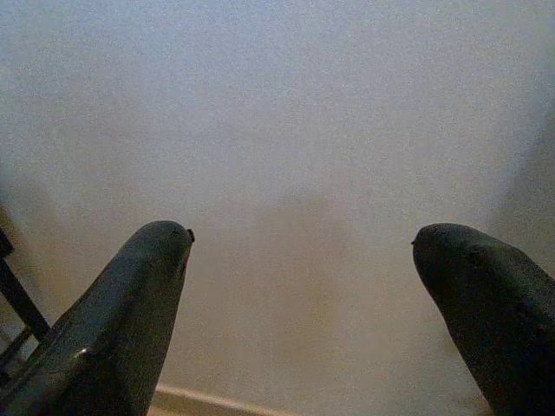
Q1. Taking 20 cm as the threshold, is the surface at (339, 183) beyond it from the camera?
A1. Yep

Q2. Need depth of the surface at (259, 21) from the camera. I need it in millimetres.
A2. The camera is 291 mm from the surface at (259, 21).

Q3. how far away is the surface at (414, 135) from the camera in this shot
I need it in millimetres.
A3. 318 mm, roughly.

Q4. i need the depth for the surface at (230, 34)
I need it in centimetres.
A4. 30.2 cm or so.

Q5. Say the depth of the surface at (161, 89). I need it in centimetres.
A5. The camera is 34.6 cm from the surface at (161, 89).

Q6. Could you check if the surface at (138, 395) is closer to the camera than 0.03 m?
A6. Nope

